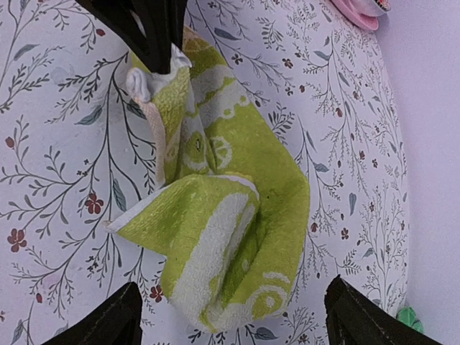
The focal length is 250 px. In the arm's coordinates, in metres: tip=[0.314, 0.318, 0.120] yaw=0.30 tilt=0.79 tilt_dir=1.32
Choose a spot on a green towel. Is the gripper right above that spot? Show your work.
Green towel: at (226, 218)
Going straight down, the gripper lands at: (202, 278)
Error right in the image ≈ 0.018 m
Error up in the image ≈ 0.033 m
Image right, in the arm's axes = (cos(yaw), sin(yaw)) = (cos(0.30), sin(0.30)) = (0.955, 0.296)
Image up, in the arm's axes = (-sin(yaw), cos(yaw)) = (-0.296, 0.955)
Move = error right * image right + error up * image up = 0.018 * (0.955, 0.296) + 0.033 * (-0.296, 0.955) = (0.007, 0.037) m
Goal = tip + move = (0.314, 0.318) + (0.007, 0.037) = (0.321, 0.355) m
Length of the move = sqrt(0.007^2 + 0.037^2) = 0.038 m
Lined up (within 0.02 m)? 0.038 >= 0.02, so no
